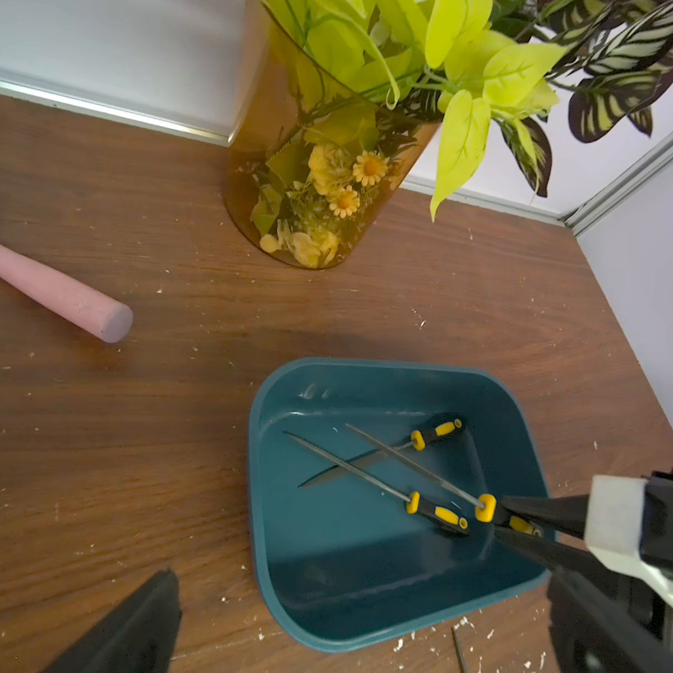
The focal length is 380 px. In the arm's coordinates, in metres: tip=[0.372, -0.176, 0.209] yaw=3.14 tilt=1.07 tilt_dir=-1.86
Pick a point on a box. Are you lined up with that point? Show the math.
Box: pixel (254, 467)
Where the gripper would land if lowered vertically: (221, 595)
Offset right in the picture ≈ -0.003 m
Offset up in the picture ≈ 0.059 m
Picture right, in the arm's axes = (cos(yaw), sin(yaw)) = (cos(3.14), sin(3.14)) = (-1.000, 0.002)
Picture up, in the arm's axes = (-sin(yaw), cos(yaw)) = (-0.002, -1.000)
Move = offset right · picture right + offset up · picture up = -0.003 · (-1.000, 0.002) + 0.059 · (-0.002, -1.000) = (0.003, -0.059) m
Goal = tip + move = (0.372, -0.176) + (0.003, -0.059) = (0.375, -0.235) m
Length of the move = √(0.003² + (-0.059)²) = 0.059 m
Lined up (within 0.02 m)? 0.059 ≥ 0.02, so no
